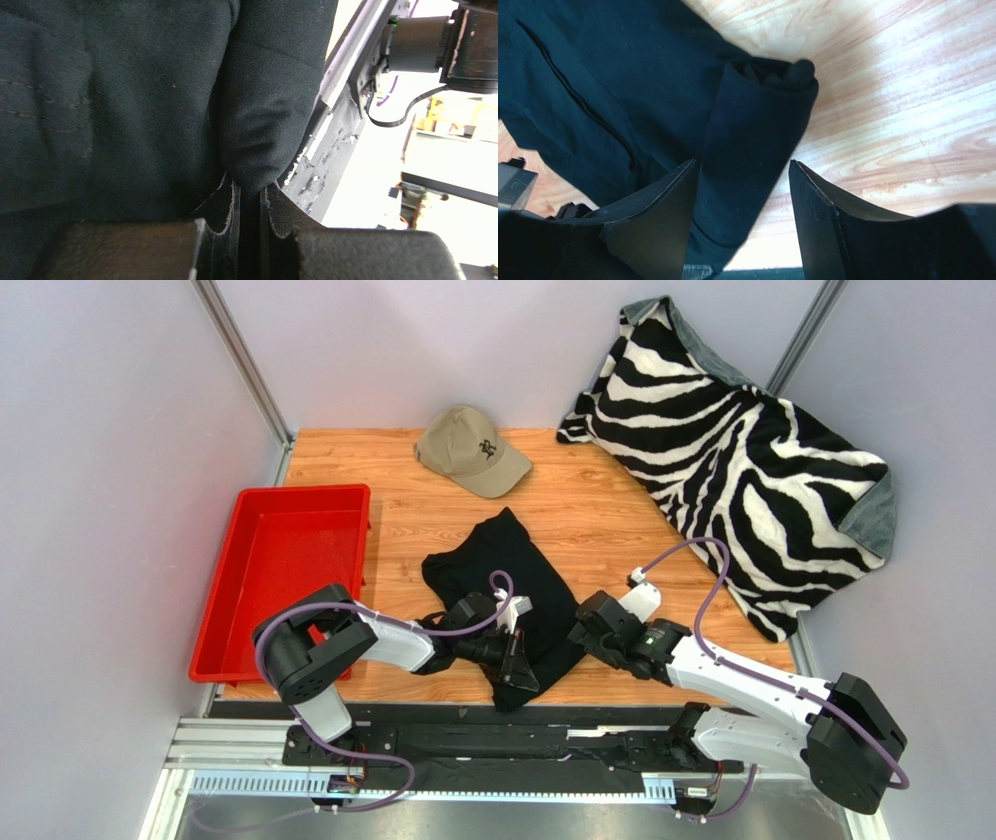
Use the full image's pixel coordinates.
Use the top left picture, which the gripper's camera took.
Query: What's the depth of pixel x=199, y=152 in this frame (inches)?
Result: About 4.7 in.
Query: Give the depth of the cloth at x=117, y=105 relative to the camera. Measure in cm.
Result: About 9.3 cm.
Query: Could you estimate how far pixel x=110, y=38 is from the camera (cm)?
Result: About 8.6 cm.
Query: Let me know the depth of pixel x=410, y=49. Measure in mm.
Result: About 287 mm.
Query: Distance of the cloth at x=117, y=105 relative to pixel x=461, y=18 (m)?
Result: About 0.330 m.
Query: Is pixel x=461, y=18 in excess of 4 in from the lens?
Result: Yes.
